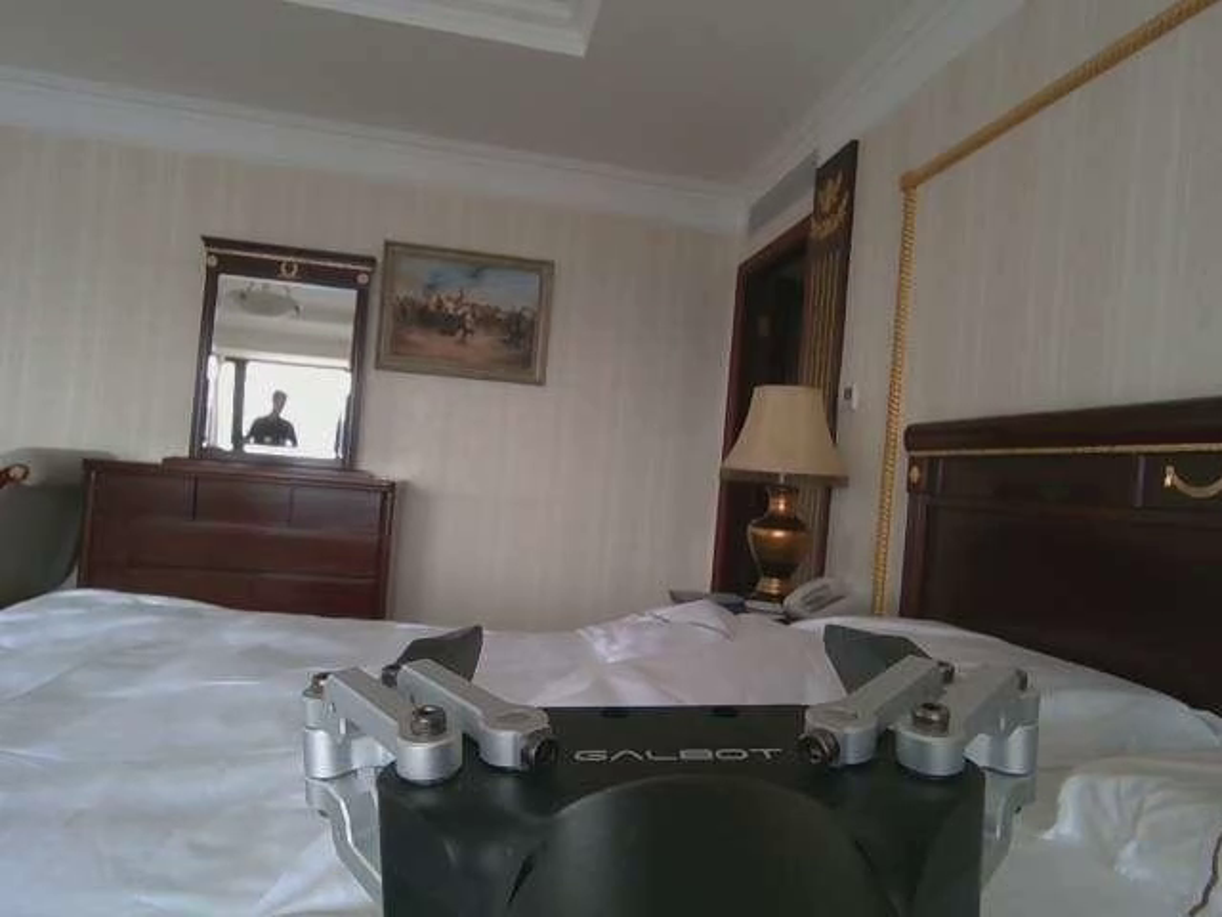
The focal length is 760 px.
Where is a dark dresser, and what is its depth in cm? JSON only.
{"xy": [239, 535], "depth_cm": 296.7}
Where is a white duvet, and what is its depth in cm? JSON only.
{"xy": [149, 711], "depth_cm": 96.0}
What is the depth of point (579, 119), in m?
3.25
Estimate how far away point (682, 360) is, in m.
3.83
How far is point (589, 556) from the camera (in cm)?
373.2
